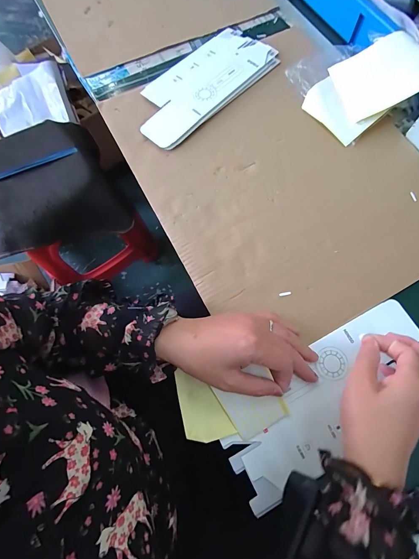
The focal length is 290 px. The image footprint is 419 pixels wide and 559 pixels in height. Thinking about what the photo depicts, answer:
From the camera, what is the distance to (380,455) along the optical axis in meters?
0.228

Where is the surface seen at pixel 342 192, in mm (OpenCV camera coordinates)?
(205, -134, 426)

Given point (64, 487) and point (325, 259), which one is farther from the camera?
point (325, 259)

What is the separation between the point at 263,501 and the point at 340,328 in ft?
0.694

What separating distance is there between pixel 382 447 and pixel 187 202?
36.0 cm

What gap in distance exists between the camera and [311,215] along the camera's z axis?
16.41 inches

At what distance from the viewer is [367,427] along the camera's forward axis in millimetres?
239

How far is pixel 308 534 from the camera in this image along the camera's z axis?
250 mm

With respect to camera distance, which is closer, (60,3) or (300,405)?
(300,405)

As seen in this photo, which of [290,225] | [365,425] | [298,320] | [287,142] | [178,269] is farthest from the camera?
[178,269]

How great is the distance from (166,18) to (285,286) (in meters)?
0.743

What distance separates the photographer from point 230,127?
1.522ft

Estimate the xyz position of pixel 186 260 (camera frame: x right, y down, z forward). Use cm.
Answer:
(-3.0, -2.9, 40.7)

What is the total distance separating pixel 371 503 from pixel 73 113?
51.04 inches

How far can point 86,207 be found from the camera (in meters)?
0.778

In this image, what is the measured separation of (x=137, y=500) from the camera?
246 millimetres

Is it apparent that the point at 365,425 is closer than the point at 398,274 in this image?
Yes

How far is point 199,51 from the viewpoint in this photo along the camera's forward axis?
507mm

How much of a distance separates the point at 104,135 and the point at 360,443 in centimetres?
120.5

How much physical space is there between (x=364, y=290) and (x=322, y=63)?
1.318 feet

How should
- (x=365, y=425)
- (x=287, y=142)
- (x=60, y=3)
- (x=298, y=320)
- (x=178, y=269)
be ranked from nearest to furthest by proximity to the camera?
(x=365, y=425)
(x=298, y=320)
(x=287, y=142)
(x=60, y=3)
(x=178, y=269)

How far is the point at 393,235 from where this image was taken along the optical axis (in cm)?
40.3

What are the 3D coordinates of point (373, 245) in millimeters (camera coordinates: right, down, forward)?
(235, -49, 399)
